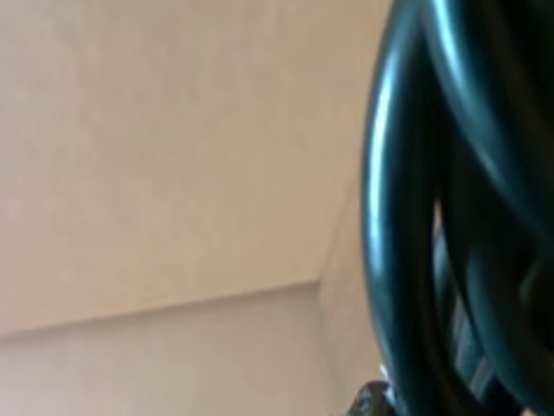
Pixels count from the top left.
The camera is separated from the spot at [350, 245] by 0.951 metres.
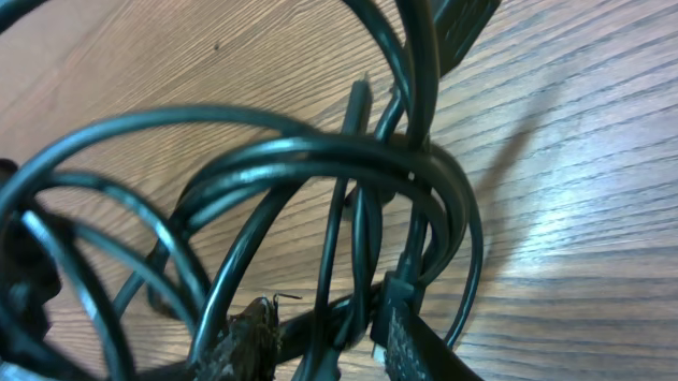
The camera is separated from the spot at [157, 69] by 0.372 metres.
